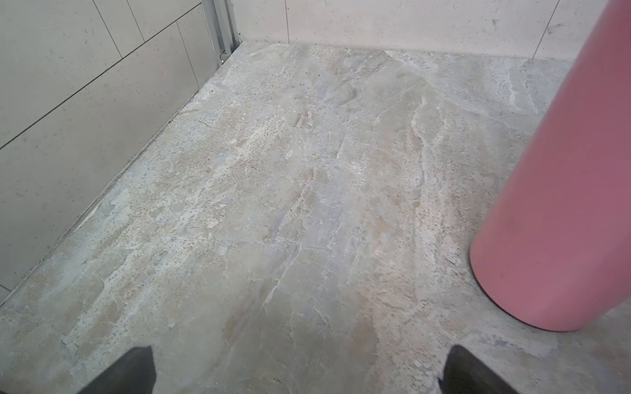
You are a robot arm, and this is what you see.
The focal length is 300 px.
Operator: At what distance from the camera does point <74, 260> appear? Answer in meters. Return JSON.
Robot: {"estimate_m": 0.207}
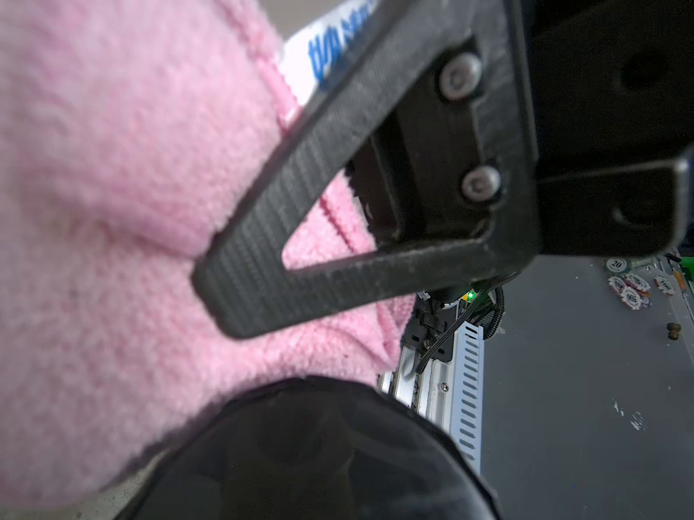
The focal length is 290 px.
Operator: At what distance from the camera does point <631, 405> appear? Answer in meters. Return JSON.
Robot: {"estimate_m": 0.473}
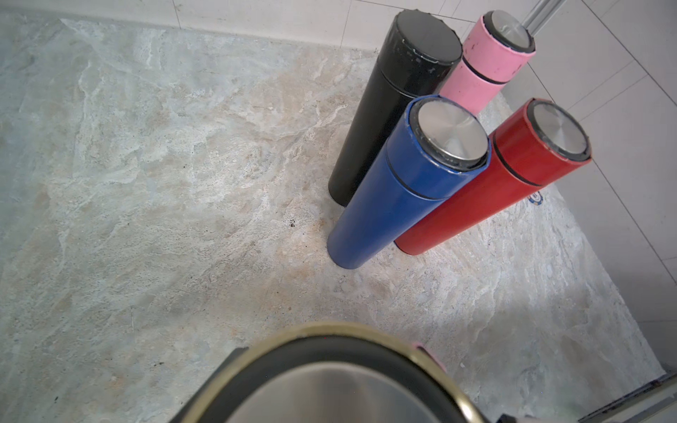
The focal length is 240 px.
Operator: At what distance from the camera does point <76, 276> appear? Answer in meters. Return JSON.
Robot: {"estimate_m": 0.259}
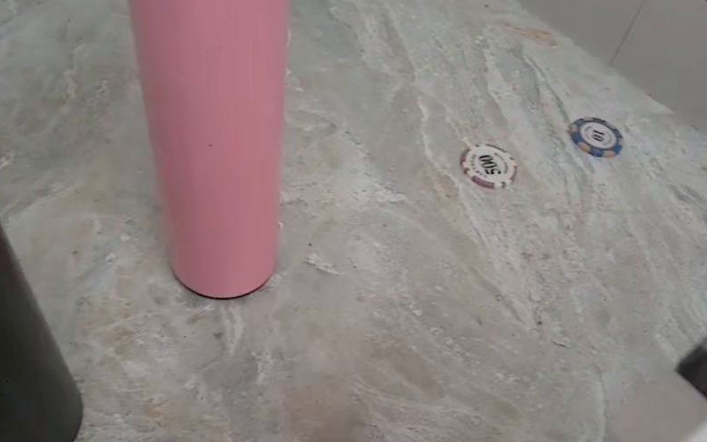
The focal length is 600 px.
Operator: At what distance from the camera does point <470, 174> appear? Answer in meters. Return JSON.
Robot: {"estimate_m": 0.438}
